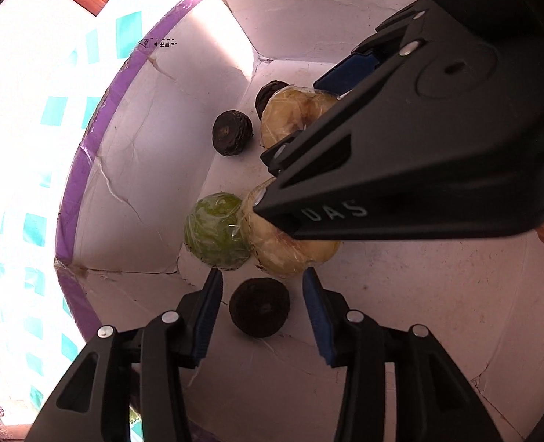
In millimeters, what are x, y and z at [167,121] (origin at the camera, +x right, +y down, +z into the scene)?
(-78, -76, 146)

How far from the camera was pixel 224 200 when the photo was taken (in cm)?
15.4

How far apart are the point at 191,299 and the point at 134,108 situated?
0.129m

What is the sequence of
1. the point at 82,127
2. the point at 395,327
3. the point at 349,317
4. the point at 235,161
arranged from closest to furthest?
the point at 349,317 < the point at 395,327 < the point at 235,161 < the point at 82,127

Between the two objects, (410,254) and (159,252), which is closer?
(410,254)

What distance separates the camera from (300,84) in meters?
0.180

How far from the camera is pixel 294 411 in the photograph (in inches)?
3.02

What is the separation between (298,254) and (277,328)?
0.173ft

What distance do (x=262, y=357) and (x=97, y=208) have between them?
138 millimetres

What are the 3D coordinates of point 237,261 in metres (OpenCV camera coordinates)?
(-0.024, 0.029, 0.159)

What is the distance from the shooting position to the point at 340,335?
0.230 feet

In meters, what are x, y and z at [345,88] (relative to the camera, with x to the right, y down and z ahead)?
(0.048, -0.084, 0.122)

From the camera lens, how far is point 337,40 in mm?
143

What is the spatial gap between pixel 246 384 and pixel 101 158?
0.506 feet

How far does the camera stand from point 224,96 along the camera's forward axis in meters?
0.182

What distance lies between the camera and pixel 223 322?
5.54 inches

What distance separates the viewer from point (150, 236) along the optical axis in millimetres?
158

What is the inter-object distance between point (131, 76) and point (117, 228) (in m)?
0.107

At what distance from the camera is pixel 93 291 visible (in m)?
0.091

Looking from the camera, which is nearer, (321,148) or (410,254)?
(321,148)

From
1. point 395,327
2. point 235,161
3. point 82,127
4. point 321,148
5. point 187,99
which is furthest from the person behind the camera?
point 82,127

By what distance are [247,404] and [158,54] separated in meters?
0.218

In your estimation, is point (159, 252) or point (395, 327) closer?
point (395, 327)
